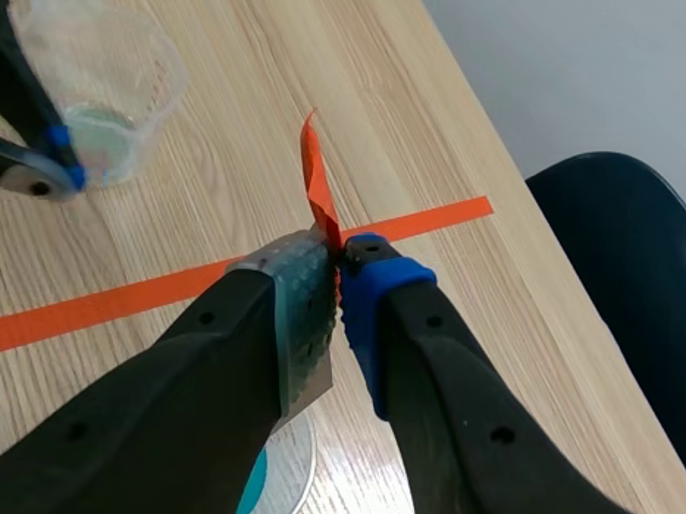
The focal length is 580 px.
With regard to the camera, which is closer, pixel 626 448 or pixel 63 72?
pixel 63 72

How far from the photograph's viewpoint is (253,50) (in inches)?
19.97

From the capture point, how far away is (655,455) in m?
0.497

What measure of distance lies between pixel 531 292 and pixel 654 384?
0.165 m

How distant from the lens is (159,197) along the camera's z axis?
0.416m

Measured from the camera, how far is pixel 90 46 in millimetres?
444

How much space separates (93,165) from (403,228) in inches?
9.49

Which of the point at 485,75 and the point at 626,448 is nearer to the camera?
the point at 626,448

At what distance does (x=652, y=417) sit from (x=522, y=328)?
0.521 feet

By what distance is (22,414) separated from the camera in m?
0.331

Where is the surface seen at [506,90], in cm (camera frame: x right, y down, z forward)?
(31.5, -32.2, 108.0)

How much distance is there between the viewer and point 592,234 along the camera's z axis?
1.873 ft

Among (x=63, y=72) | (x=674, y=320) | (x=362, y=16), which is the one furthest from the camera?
(x=362, y=16)

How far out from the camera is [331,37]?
55.2 centimetres

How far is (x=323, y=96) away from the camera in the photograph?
51.7 centimetres

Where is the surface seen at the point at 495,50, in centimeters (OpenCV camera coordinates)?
(27.6, -37.4, 101.1)

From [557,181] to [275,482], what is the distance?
41.9cm
